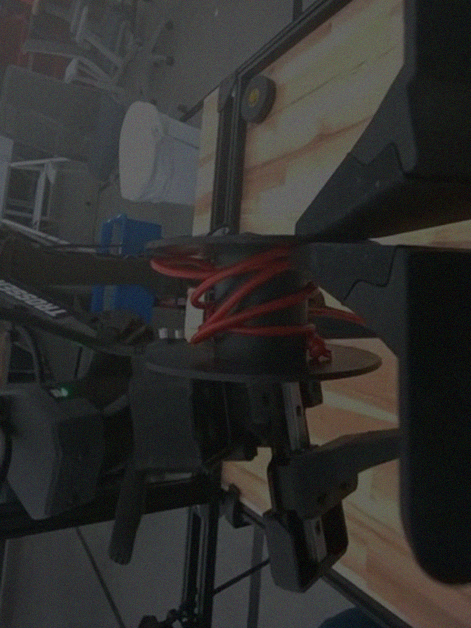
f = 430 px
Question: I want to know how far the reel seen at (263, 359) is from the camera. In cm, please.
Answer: 12.5 centimetres

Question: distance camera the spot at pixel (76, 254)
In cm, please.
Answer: 54.7 centimetres

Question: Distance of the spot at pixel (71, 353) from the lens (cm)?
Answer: 33.6 centimetres

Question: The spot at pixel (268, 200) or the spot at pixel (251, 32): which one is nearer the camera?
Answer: the spot at pixel (268, 200)

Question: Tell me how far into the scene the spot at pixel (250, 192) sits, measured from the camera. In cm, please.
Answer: 71.7 centimetres

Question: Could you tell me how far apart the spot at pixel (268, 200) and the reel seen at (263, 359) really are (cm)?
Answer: 58.2 centimetres

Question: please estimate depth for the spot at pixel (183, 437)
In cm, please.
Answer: 19.2 centimetres

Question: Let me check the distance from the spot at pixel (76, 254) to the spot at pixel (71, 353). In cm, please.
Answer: 25.0 centimetres

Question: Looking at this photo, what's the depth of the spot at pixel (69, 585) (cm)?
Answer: 415.3 centimetres

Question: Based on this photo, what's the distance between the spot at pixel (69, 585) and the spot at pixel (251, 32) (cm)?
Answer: 482.0 centimetres

